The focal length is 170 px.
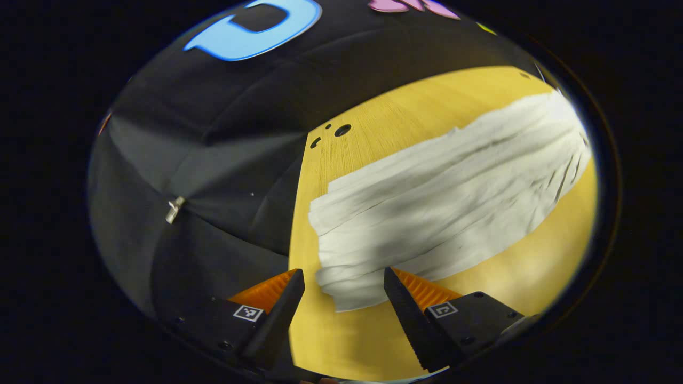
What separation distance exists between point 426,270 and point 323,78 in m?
0.52

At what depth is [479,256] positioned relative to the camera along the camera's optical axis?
11.7cm

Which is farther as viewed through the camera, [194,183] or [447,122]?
[194,183]

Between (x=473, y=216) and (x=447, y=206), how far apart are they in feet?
0.11

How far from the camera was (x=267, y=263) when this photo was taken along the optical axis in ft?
1.54

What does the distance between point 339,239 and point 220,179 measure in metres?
0.53

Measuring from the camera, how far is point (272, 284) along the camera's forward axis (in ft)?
0.33

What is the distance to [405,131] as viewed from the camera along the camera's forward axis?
0.30 m

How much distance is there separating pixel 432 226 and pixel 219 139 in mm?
648

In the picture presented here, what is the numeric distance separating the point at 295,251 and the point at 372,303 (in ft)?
0.53

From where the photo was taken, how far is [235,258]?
428mm

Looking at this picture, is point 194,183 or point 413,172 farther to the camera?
point 194,183

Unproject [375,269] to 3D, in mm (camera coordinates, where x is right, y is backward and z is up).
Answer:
(40, -176, -96)

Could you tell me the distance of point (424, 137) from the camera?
10.44 inches

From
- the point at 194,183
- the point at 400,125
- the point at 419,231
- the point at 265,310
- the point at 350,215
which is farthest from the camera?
the point at 194,183

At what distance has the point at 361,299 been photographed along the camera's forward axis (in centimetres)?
16.2

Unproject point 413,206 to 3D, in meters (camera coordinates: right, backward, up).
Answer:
(0.087, -0.191, -0.015)

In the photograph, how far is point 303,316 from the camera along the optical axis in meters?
0.18

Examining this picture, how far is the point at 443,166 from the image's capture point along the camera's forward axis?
198mm

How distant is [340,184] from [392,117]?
236 mm

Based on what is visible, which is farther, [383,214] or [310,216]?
[310,216]

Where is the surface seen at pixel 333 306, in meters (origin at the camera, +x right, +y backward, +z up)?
(-0.010, -0.174, -0.161)

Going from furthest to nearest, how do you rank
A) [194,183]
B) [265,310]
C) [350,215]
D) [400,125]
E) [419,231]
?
[194,183] > [400,125] > [350,215] > [419,231] > [265,310]
